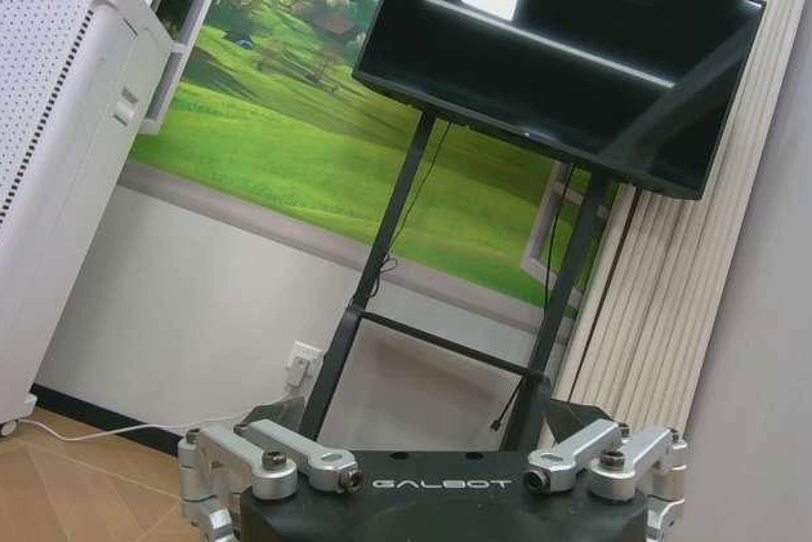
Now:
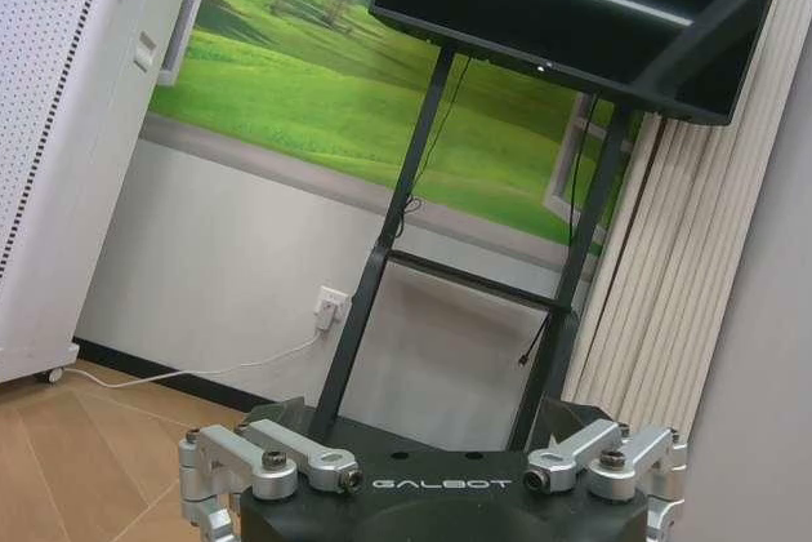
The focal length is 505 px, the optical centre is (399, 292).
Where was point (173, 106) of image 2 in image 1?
[154, 155]
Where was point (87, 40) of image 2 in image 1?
[64, 97]
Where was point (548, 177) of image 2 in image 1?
[526, 239]
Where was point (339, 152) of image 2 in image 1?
[319, 207]
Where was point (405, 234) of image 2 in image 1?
[381, 292]
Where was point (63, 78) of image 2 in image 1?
[38, 133]
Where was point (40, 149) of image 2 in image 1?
[7, 202]
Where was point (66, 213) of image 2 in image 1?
[31, 265]
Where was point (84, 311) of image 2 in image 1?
[46, 358]
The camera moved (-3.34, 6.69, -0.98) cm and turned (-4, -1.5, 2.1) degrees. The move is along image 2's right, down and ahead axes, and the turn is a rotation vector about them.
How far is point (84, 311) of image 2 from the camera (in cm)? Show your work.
Match in image 1: (46, 358)
Lens distortion: small
With the camera's turn undone = (46, 358) rotated by (4, 1.5, -2.1) degrees = (70, 334)
Disparity in y = 334 - 311 = 23 px
Pixels from centre = 334 - 292 = 42 px
Depth = (focal length · move down - pixels from centre · move ahead) / disparity = (505 · 6.69 - 42 · (-0.98)) / 23 = (3378.45 - (-41.16)) / 23 = 3419.61 / 23 = 148.7 cm
